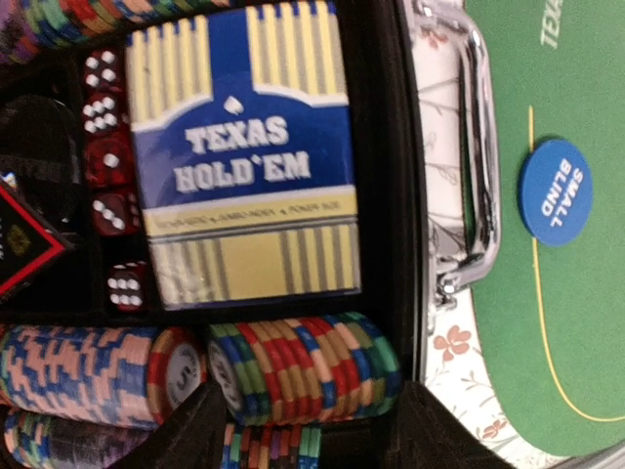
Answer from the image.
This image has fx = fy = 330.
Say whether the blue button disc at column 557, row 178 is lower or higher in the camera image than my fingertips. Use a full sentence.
In the camera image, the blue button disc at column 557, row 178 appears higher than the fingertips.

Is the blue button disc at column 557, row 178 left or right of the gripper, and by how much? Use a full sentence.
Seen from the wrist camera, the blue button disc at column 557, row 178 is offset from the fingertips by 10.9 centimeters to the right.

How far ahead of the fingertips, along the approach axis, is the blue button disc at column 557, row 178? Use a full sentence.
The approach depth from the fingertips to the blue button disc at column 557, row 178 is about 5.6 centimeters.

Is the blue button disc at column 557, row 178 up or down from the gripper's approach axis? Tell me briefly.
It's up.

